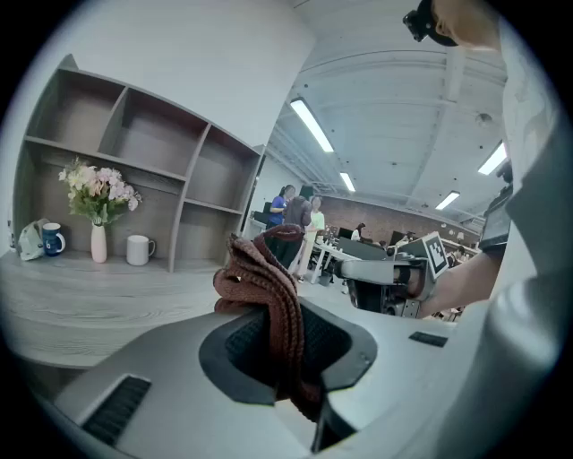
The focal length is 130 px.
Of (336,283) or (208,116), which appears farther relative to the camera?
(336,283)

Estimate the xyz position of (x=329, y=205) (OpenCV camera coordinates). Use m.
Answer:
(1.811, -0.952, 5.465)

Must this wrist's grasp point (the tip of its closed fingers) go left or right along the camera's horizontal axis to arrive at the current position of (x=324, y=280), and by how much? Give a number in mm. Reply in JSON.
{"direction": "right", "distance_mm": 747}

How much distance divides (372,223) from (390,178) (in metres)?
1.94

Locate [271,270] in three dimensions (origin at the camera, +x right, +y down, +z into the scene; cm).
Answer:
(-1.0, 2.9, 9.1)

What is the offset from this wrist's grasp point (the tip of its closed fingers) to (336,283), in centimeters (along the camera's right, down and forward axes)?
(109.7, 118.4, 268.3)

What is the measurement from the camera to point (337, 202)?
529.7 centimetres

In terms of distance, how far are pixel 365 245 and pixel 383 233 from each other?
10.111ft

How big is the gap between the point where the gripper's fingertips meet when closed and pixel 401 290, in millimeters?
192

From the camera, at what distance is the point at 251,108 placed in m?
0.57

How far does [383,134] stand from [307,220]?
2.02 metres

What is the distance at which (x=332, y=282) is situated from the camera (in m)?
2.81

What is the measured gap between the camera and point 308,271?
3.10 meters

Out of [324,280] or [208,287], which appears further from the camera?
[324,280]

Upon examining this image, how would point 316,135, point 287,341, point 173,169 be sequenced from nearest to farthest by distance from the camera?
1. point 287,341
2. point 173,169
3. point 316,135

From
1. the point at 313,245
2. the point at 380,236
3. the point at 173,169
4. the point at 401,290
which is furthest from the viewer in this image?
the point at 380,236

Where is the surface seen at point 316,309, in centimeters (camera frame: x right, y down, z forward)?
(2.0, 5.4, 8.1)

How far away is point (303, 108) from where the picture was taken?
138.7cm

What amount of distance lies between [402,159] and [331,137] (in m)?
1.54

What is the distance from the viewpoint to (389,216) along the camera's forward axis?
4168 millimetres

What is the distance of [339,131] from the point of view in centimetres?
212.1

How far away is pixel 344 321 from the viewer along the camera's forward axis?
6.2 centimetres

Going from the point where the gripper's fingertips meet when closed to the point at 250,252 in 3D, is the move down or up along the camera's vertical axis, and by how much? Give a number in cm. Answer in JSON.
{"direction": "up", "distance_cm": 3.6}

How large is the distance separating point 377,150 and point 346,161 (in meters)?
0.96

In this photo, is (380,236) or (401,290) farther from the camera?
(380,236)

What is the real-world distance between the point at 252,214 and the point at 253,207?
206 mm

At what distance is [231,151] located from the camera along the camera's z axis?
0.57 metres
